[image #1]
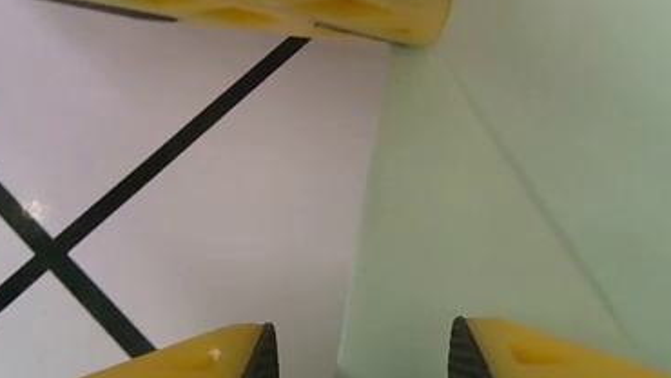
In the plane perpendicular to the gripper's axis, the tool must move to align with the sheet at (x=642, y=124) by 5.8 centimeters right and 0.2 centimeters up.
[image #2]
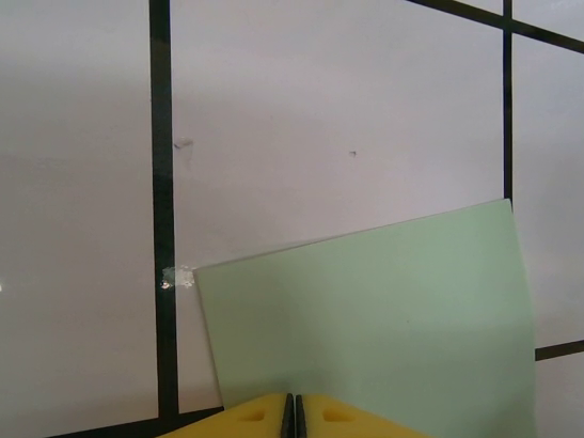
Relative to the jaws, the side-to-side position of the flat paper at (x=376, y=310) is 2.0 centimeters right.
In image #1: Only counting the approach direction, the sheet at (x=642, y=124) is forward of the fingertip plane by 6.1 centimeters.
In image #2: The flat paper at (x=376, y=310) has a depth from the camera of 10.5 centimeters.
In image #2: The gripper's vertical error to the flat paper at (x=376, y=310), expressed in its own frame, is 1.4 centimeters up.
